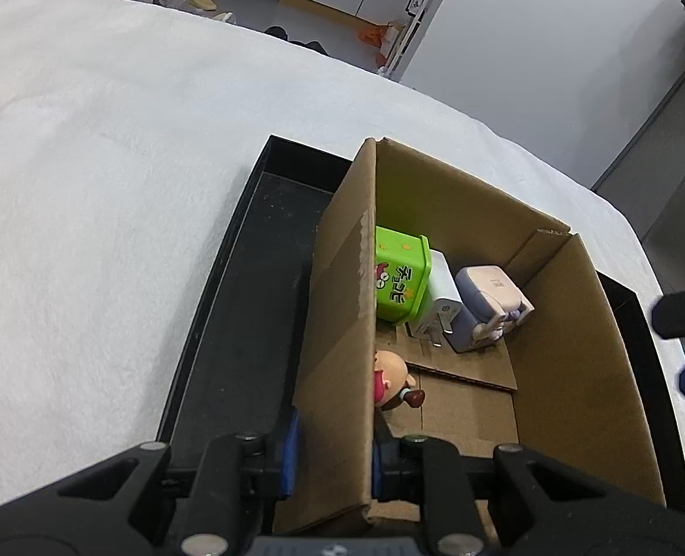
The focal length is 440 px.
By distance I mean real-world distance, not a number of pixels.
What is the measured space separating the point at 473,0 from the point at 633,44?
1.991 ft

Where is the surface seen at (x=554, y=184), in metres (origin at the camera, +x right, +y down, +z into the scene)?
(0.327, -0.149, 0.613)

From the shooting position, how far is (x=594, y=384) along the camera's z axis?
20.6 centimetres

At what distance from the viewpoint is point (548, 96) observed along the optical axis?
1395 millimetres

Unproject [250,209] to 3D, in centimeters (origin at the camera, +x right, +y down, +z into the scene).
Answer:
(-6.5, -5.0, 30.7)

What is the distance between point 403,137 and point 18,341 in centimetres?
44.6

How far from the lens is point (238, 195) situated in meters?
0.318

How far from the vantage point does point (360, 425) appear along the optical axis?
4.75 inches

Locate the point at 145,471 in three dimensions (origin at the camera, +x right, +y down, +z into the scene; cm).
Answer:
(-4.0, 3.9, 7.6)

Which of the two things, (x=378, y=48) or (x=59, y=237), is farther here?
(x=378, y=48)

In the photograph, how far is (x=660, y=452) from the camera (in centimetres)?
30.2

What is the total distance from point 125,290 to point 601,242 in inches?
23.18

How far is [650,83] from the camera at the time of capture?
4.041ft

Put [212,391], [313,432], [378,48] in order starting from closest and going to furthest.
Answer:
[313,432] → [212,391] → [378,48]

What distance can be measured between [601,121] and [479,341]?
1.596m

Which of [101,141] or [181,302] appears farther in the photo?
[101,141]

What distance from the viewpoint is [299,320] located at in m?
0.256

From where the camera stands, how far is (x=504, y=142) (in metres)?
0.641

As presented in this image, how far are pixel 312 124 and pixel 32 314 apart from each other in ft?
1.091

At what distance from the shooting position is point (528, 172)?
0.598m

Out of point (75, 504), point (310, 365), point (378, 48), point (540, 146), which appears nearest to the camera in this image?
point (75, 504)

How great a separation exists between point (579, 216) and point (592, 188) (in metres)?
1.287

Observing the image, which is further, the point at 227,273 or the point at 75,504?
the point at 227,273
